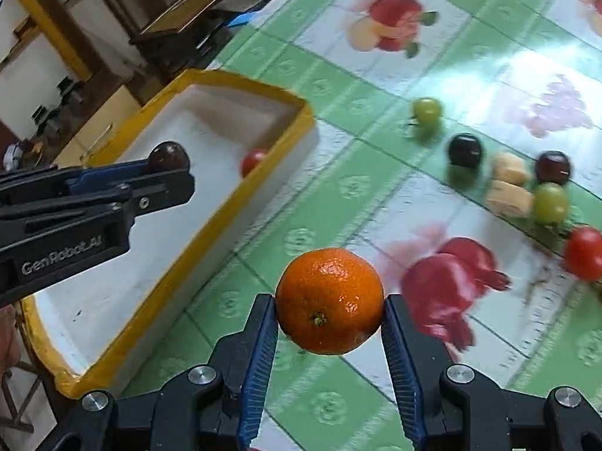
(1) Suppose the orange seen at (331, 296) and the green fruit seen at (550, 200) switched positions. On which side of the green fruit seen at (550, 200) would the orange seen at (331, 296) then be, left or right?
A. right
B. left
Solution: A.
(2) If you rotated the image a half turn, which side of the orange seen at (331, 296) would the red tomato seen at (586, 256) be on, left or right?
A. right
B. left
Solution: B.
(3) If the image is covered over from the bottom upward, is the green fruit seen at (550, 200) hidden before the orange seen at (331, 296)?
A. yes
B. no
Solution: B.
